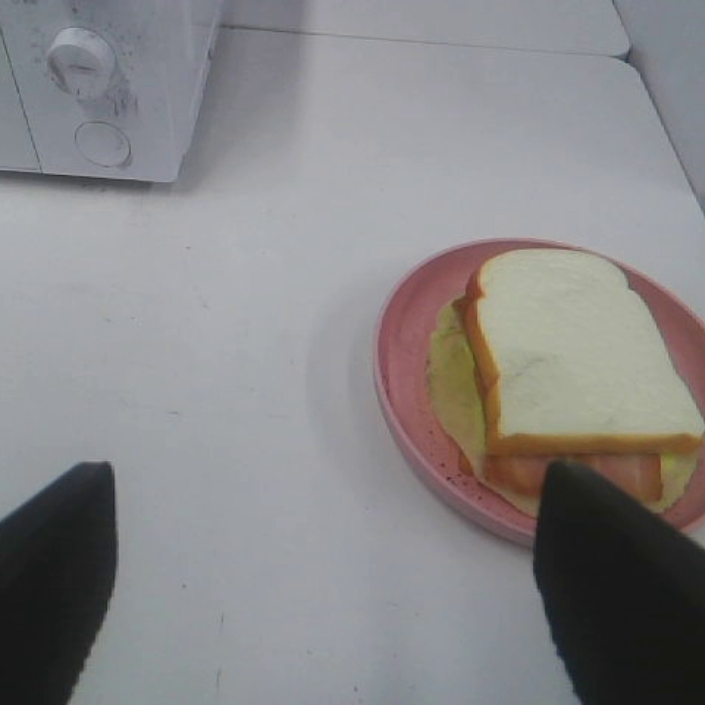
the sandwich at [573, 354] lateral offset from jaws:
right by 14 cm
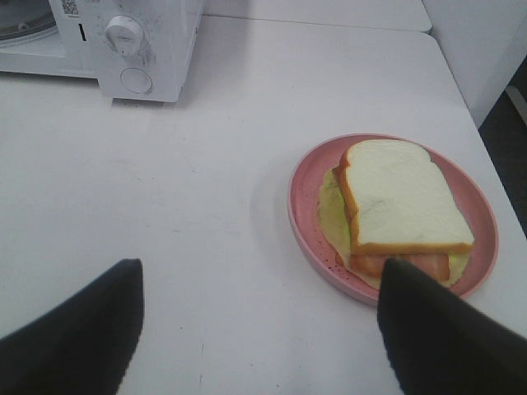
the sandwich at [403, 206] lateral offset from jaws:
right by 14 cm
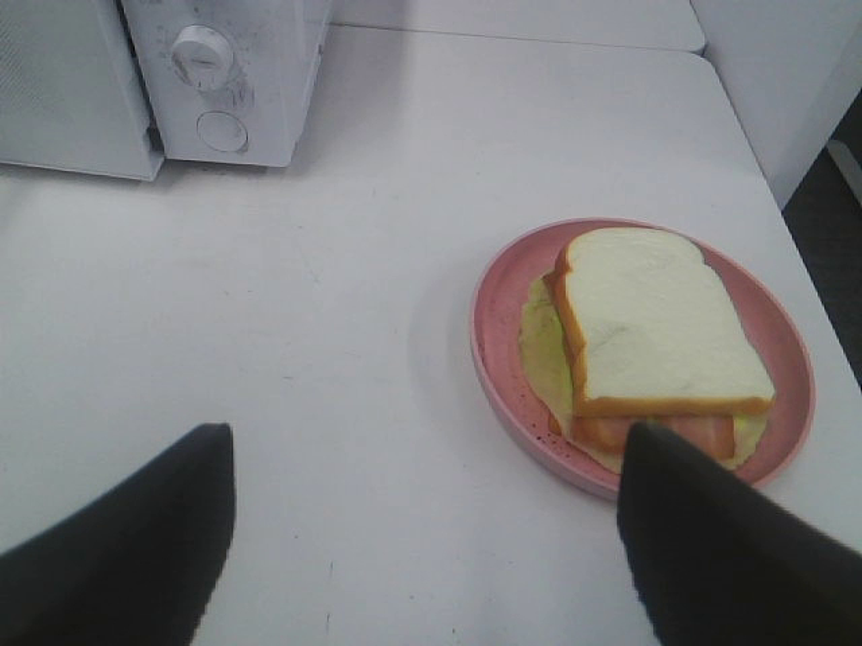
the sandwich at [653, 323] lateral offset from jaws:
right by 14 cm
